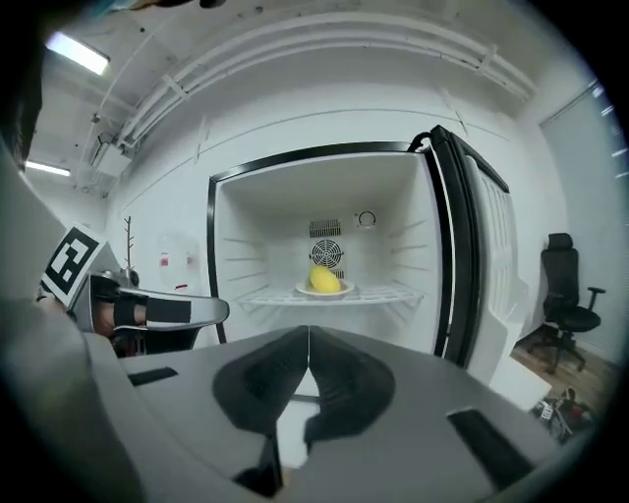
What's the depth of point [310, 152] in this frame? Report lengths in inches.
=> 8.4
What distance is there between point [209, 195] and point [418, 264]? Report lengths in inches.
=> 16.3
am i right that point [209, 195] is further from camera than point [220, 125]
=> No.
